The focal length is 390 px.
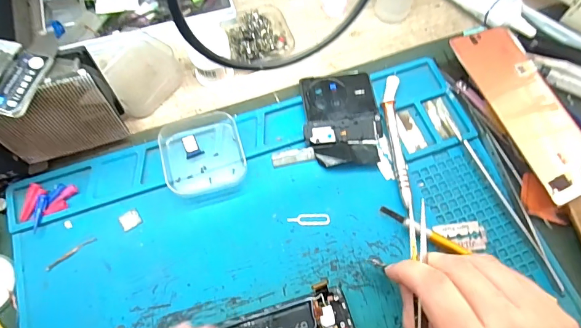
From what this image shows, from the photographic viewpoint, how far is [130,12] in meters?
0.379

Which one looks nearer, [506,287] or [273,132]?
[506,287]

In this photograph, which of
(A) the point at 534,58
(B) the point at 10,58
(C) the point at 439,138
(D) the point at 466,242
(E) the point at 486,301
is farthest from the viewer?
(A) the point at 534,58

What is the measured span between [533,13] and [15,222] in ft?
1.617

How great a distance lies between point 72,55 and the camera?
0.259 meters

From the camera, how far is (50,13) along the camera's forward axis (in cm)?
37.1

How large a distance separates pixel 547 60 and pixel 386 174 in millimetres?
194

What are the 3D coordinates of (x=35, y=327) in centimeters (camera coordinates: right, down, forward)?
(-17.7, 11.3, 26.7)

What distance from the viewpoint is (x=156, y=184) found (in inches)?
12.17

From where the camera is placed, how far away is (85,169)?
12.21 inches

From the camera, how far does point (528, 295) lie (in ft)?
0.706

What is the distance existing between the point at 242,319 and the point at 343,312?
0.230ft

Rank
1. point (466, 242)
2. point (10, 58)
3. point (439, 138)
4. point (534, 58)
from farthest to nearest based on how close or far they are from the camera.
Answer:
point (534, 58), point (439, 138), point (466, 242), point (10, 58)

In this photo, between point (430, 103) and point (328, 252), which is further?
point (430, 103)

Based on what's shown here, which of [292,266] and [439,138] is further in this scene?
[439,138]

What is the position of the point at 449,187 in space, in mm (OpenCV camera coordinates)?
(130, 19, 315)

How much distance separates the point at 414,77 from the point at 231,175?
18.6cm

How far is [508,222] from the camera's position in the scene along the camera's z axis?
0.302 m

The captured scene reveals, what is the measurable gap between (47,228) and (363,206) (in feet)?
0.792

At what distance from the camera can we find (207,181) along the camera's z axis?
1.003 feet

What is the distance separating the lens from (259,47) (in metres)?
0.360

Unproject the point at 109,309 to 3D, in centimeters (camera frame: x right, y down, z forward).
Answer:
(-12.7, 10.2, 27.2)

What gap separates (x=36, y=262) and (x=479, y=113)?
0.373 m
